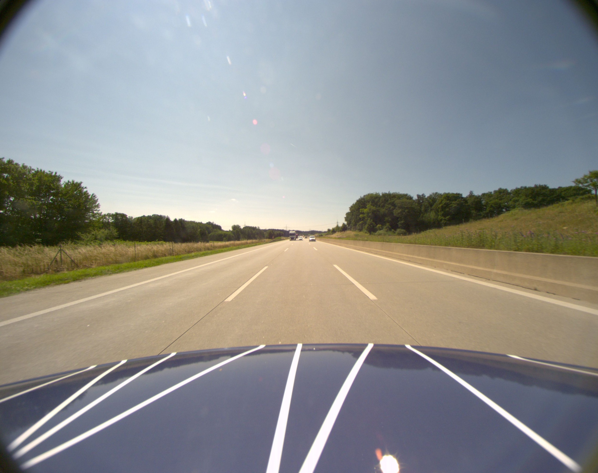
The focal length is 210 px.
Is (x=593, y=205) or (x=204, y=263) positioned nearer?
(x=204, y=263)

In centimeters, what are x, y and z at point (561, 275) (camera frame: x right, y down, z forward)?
(601, 84, 483)

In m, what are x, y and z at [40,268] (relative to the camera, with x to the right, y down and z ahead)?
(-13.15, 1.50, 10.63)

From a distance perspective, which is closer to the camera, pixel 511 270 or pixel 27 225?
pixel 511 270

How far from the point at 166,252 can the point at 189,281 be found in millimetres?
14947

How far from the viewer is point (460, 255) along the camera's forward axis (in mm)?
7944

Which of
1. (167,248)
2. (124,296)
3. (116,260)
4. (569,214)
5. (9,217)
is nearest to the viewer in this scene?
(124,296)

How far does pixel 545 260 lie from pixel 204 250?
29466mm

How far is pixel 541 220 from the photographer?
106ft

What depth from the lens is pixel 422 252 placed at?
1042 centimetres

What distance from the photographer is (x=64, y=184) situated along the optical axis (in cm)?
3735

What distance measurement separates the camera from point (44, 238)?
33.2 m

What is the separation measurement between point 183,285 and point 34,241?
40.1m

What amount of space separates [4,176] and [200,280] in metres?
43.5

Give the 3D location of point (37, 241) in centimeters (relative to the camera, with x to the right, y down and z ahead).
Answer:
(-3752, 33, 3001)

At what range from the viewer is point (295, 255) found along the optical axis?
729 inches

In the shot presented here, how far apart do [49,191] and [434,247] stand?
56029mm

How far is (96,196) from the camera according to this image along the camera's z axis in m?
41.6

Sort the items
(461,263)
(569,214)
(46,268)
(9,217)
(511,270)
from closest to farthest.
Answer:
1. (511,270)
2. (461,263)
3. (46,268)
4. (9,217)
5. (569,214)

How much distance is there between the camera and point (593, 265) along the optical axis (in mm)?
4394

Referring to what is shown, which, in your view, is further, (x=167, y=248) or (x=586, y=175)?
(x=586, y=175)

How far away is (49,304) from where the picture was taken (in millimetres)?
5800

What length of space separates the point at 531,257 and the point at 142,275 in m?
14.9
